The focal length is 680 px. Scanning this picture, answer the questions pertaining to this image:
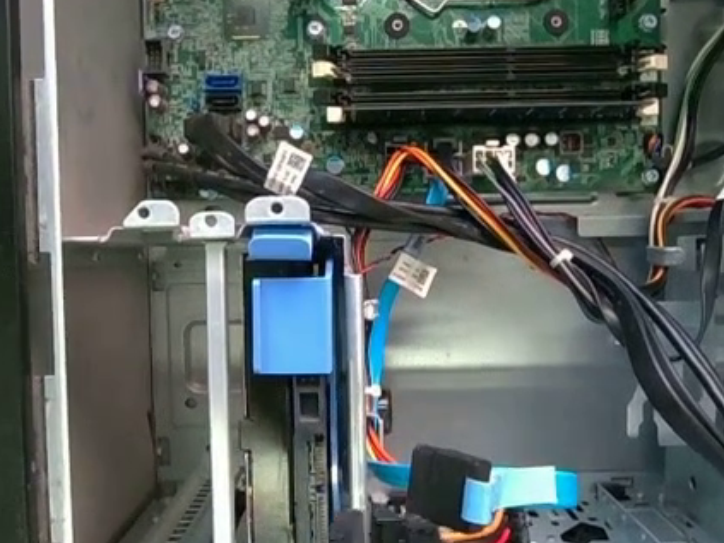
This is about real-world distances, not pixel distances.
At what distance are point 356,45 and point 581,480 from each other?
24.2cm

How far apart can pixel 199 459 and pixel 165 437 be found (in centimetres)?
2.0

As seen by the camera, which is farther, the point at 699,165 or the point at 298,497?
the point at 699,165

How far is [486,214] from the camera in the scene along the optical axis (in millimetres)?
269

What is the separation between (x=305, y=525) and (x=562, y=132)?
214 millimetres

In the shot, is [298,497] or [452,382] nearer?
[298,497]

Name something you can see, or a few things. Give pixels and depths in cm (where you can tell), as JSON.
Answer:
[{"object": "disk", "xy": [290, 316], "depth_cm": 18.2}, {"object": "flat blue cable", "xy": [517, 494]}, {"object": "drive cage", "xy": [218, 370], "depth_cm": 18.5}]

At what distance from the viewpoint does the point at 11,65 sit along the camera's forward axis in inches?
6.41

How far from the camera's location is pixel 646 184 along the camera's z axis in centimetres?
32.2

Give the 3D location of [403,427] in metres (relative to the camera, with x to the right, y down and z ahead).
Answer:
(0.021, 0.078, 0.341)

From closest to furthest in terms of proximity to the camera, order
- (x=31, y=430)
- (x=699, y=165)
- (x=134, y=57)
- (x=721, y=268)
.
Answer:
(x=31, y=430), (x=721, y=268), (x=134, y=57), (x=699, y=165)

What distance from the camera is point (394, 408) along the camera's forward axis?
34.2cm

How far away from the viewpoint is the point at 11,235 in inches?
6.43

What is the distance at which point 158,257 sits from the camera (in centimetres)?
33.4

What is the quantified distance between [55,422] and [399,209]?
142 mm

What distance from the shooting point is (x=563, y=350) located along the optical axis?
0.342m

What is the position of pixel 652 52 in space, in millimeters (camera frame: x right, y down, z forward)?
(132, -99, 309)

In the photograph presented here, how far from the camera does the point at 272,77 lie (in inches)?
12.49
